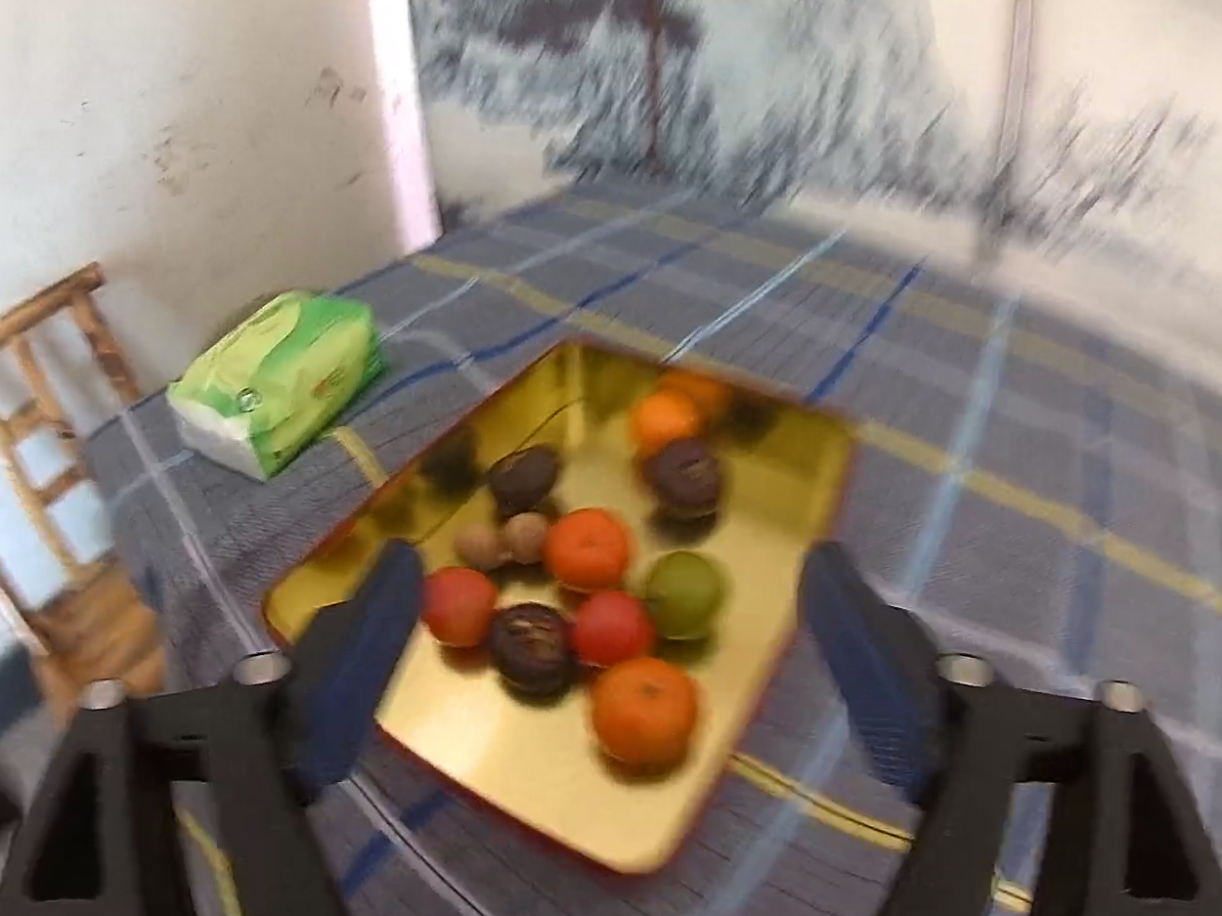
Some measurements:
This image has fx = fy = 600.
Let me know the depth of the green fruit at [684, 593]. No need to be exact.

It's about 0.23 meters away.

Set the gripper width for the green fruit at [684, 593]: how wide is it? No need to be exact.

Maybe 0.03 meters.

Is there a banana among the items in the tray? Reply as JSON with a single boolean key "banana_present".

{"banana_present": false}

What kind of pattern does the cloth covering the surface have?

It has a plaid pattern of blue, yellow and pale stripes crossing on a grey background.

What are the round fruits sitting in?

A shiny gold-coloured tray

